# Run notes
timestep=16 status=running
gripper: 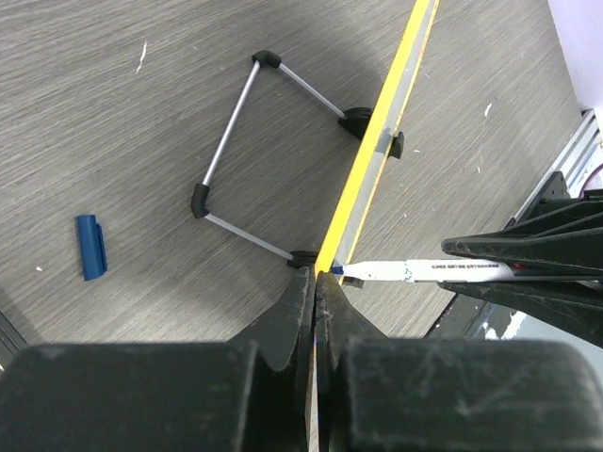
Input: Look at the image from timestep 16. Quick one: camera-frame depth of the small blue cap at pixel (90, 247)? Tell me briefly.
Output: Somewhere near 26.6cm.
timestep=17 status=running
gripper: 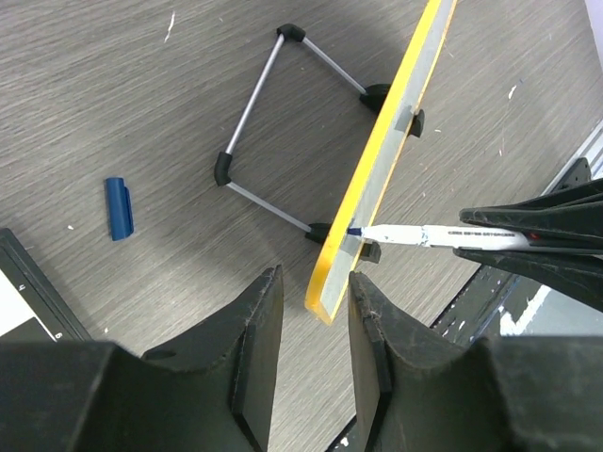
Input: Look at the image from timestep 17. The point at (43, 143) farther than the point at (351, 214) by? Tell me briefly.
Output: The point at (43, 143) is 9.8cm farther back.
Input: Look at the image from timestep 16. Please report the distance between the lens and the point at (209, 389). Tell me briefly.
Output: Maybe 3.2cm.
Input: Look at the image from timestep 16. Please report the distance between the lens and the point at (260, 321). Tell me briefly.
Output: Looks like 9.5cm.
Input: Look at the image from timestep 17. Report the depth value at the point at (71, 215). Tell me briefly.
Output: Its depth is about 27.0cm.
